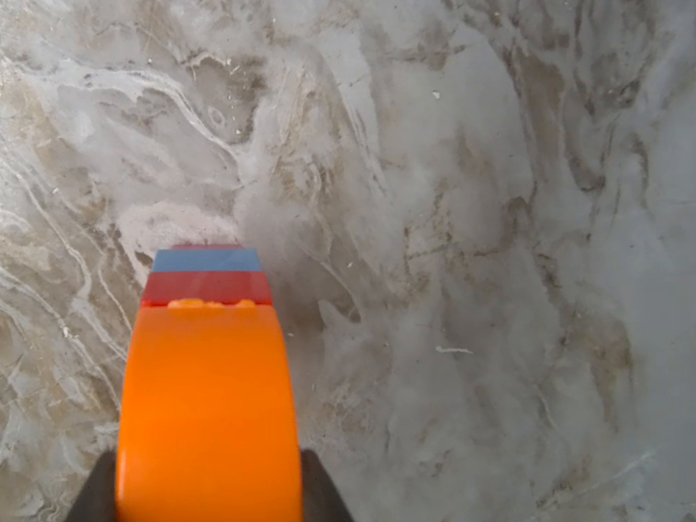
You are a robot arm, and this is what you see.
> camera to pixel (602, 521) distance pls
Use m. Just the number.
0.304
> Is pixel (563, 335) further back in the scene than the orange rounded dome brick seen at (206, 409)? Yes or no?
yes
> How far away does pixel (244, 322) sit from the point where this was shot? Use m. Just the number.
0.100
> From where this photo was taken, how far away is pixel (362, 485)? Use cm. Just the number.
25.9
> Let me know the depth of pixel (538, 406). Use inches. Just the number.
10.7
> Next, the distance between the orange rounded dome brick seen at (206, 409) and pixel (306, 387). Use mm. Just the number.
153
